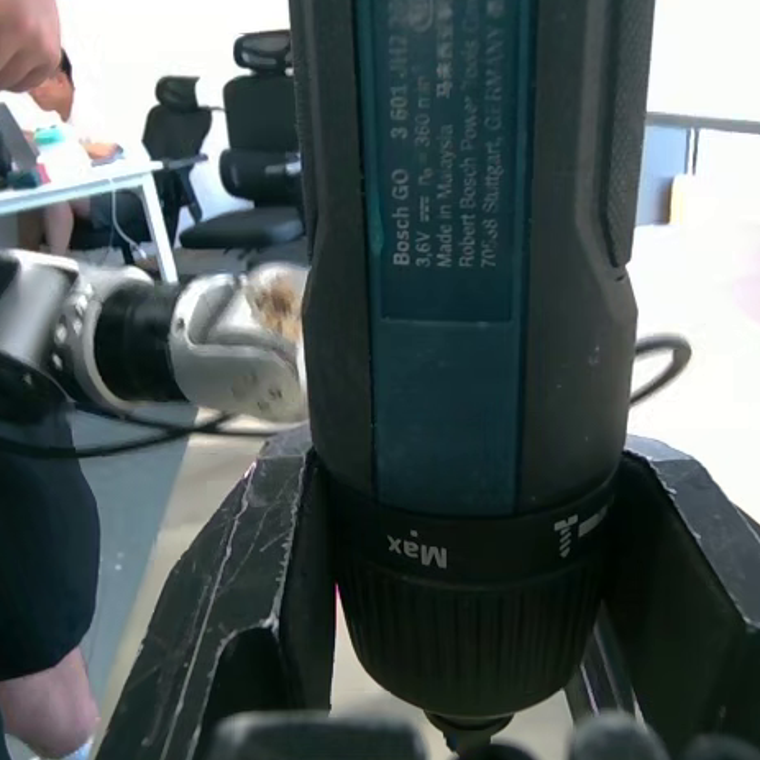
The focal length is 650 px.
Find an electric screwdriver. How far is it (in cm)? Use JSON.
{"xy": [470, 112], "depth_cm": 5.7}
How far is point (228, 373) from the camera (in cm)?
26.0
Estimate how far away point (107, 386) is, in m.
0.282
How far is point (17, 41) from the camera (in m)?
0.358
